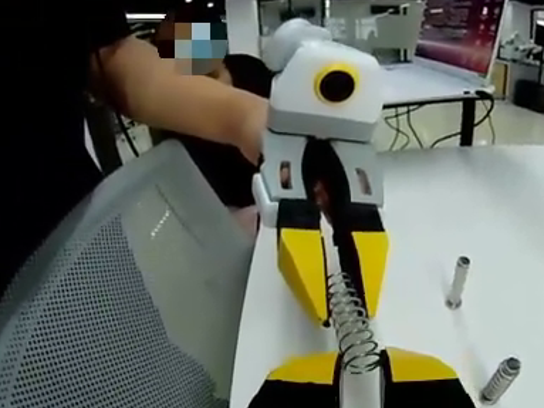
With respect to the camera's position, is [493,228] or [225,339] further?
[493,228]

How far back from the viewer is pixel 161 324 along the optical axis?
23.9 cm

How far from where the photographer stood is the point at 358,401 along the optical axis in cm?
18.9

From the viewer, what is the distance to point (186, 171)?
346mm

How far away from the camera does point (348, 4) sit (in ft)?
15.22

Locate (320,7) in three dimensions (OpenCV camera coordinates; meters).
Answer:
(0.663, -3.738, 4.841)

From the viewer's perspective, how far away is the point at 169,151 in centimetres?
32.8

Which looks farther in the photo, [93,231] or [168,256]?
[168,256]

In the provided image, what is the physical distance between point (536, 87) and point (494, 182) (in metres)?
4.95

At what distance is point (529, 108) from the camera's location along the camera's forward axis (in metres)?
3.40

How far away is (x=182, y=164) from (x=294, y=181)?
20.3 cm

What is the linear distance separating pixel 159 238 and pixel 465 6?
2.136 ft

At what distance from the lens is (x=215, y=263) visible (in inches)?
13.02

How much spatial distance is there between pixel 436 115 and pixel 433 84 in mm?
3398

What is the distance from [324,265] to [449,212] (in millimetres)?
312

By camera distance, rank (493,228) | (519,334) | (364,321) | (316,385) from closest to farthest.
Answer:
(316,385) < (364,321) < (519,334) < (493,228)

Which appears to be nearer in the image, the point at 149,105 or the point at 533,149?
the point at 149,105

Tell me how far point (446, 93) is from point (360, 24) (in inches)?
214.90

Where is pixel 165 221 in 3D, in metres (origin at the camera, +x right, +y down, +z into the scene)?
(-0.110, 0.016, 0.296)

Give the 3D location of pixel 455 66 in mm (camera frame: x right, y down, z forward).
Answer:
(344, -287, 476)

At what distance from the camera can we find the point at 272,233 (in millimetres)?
412

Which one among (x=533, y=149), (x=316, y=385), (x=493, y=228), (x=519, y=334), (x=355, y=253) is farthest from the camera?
(x=533, y=149)

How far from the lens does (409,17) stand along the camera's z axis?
14.481 ft
